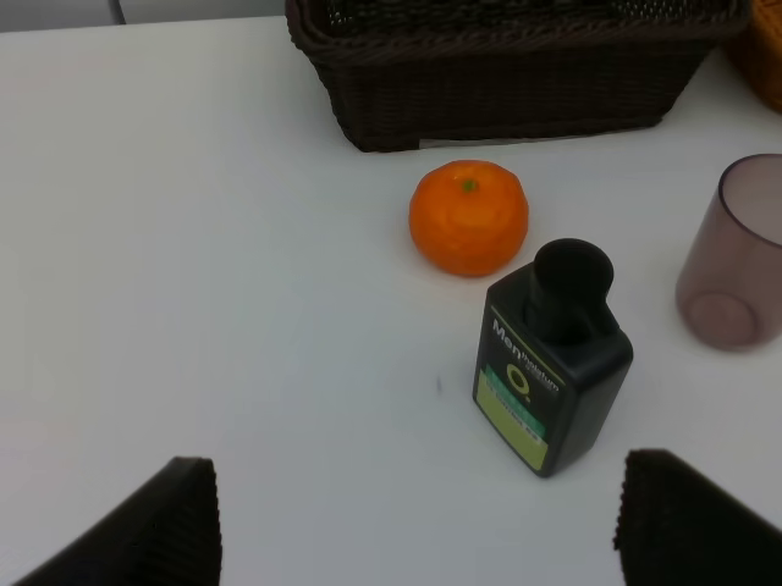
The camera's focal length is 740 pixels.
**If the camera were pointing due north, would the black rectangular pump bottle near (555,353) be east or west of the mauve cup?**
West

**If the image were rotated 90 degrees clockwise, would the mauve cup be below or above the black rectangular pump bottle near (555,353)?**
Below

